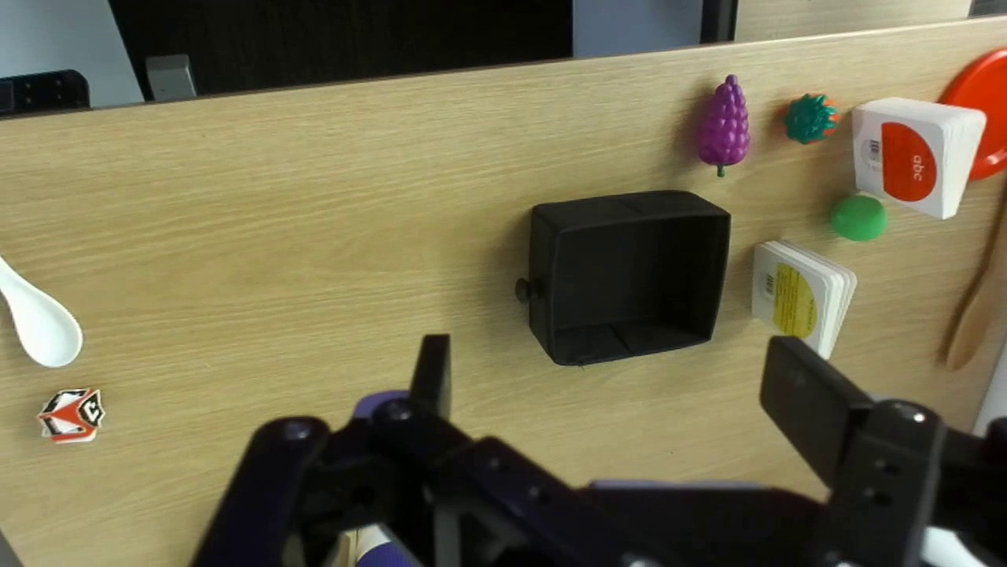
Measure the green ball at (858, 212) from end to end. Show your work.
Physical size ≈ 4.7 cm
Opposite edges: (858, 194), (858, 240)
Apparent size = 240 - 194 = 46 px
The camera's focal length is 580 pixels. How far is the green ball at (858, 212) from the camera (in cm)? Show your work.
Depth = focal length · physical size / apparent size = 580 · 4.7 / 46 = 59.3 cm
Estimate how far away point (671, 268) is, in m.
0.588
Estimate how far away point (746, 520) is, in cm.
8.8
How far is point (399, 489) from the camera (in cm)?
11.5
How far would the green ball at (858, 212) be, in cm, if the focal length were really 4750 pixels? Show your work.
Depth = focal length · physical size / apparent size = 4750 · 4.7 / 46 = 485.3 cm
